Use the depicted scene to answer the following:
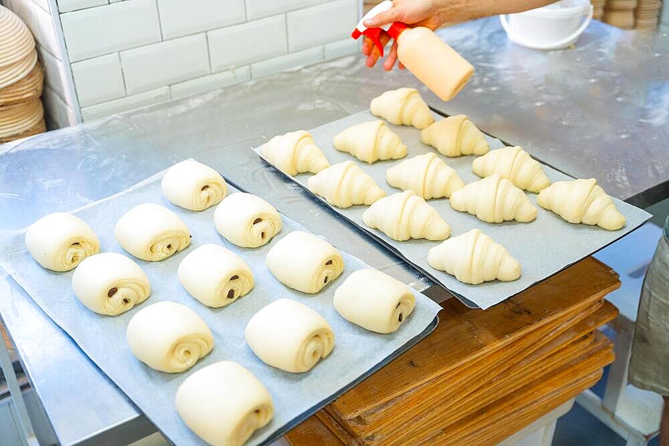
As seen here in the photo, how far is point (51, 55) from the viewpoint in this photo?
6.30 ft

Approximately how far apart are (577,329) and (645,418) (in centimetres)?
70

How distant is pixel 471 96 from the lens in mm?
2105

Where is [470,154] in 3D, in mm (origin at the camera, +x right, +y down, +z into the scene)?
(359, -180, 1756)

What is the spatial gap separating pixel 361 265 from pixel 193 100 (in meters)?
0.96

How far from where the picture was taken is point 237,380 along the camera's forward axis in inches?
41.4

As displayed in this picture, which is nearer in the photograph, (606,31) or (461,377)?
(461,377)

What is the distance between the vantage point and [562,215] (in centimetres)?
149

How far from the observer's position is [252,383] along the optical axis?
3.44 feet

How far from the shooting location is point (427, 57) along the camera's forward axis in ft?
5.39

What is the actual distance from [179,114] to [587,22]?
1476 mm

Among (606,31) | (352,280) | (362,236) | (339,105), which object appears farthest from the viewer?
(606,31)

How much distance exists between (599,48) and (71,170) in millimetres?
1834

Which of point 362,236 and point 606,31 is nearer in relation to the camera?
point 362,236

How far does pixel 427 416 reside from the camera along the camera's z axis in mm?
1410

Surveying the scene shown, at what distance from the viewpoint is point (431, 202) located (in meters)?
1.58

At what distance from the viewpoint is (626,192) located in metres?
1.60

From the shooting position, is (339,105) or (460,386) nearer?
(460,386)

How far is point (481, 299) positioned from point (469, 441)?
44 centimetres

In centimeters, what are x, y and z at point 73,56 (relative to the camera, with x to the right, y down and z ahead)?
(-73, -47, 186)

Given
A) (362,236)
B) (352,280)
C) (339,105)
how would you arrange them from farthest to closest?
(339,105)
(362,236)
(352,280)

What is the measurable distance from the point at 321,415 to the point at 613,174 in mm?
941

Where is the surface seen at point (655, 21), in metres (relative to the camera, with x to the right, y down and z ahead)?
(1.29, -0.81, 2.67)
